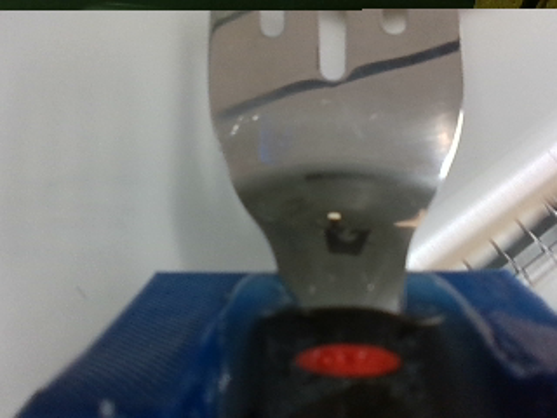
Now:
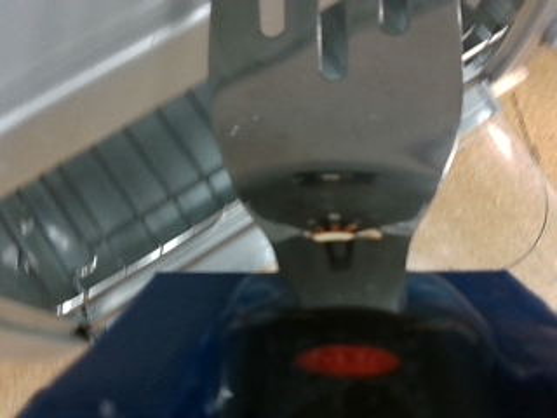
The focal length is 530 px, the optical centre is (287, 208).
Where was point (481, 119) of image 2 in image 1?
out of view
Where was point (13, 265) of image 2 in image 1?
out of view
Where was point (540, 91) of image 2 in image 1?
out of view
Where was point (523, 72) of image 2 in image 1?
out of view
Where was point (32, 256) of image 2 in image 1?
out of view
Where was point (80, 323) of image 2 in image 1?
out of view
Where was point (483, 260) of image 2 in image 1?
out of view
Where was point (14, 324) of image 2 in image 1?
out of view
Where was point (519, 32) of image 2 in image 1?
out of view
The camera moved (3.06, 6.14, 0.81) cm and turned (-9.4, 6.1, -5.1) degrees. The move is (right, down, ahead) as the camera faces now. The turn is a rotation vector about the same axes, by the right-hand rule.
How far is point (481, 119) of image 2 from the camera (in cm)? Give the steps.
Match in image 1: out of view, so can't triangulate
Estimated depth ≈ 33.8 cm
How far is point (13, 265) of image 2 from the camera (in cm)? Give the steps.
Match in image 1: out of view, so can't triangulate
Estimated depth ≈ 23.2 cm
